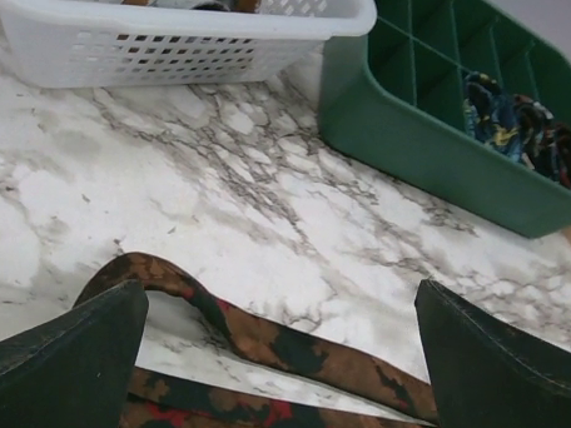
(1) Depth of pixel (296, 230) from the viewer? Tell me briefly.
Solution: Looks like 373 millimetres.
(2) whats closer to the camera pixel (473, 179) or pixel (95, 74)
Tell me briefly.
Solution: Pixel (95, 74), I think.
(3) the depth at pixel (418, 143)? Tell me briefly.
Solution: The camera is 402 millimetres from pixel (418, 143).
